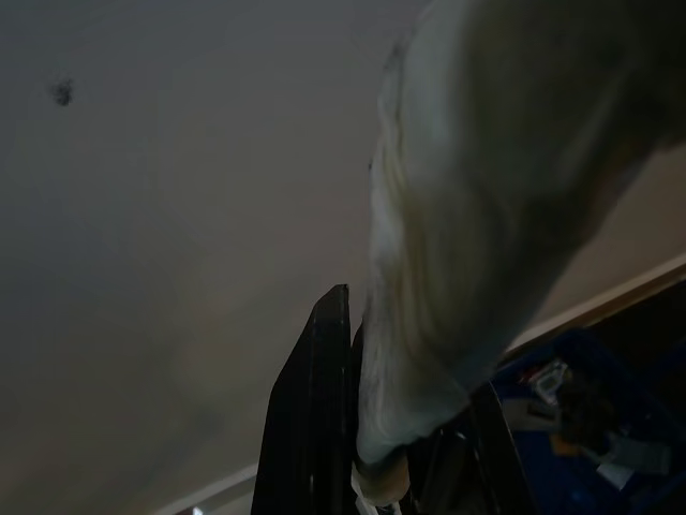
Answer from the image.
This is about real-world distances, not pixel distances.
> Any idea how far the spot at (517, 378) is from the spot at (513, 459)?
about 33.7 in
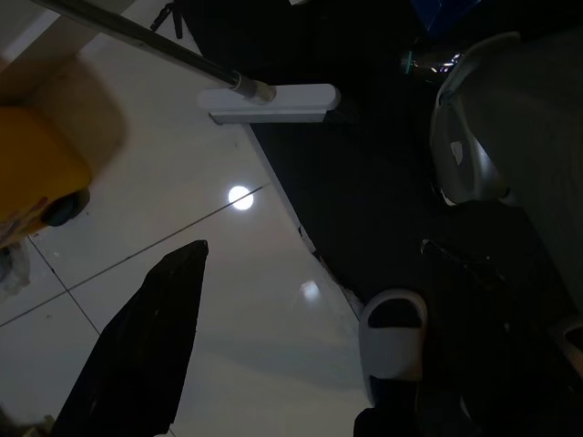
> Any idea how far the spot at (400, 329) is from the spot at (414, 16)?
about 18.0 in
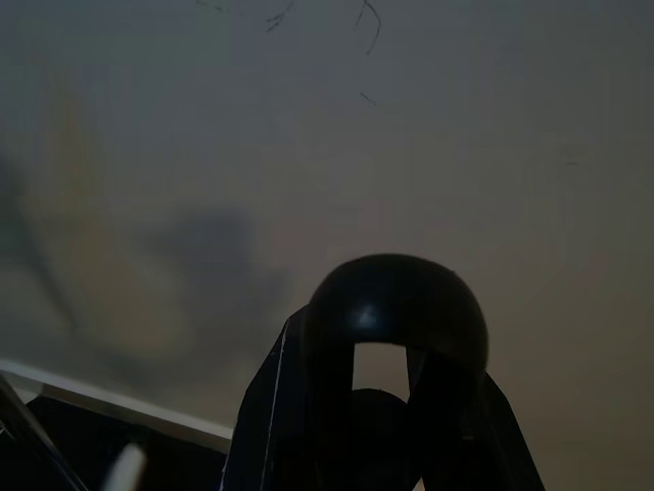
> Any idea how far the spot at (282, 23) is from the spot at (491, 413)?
about 8.1 in
